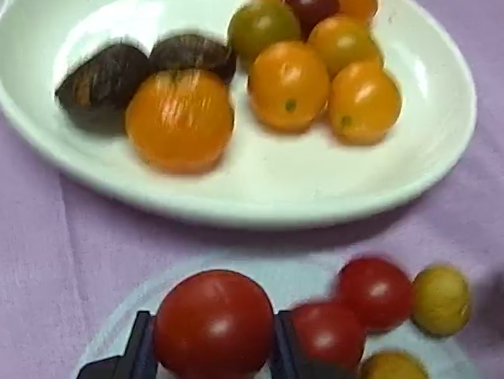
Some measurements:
the red tomato @ (x=213, y=324) distance from viewpoint = 0.104 m
estimated depth of the large orange @ (x=179, y=118) = 0.177 m
the cherry tomato @ (x=328, y=331) camera distance = 0.142 m
the large orange @ (x=179, y=118) width (real) = 0.042 m
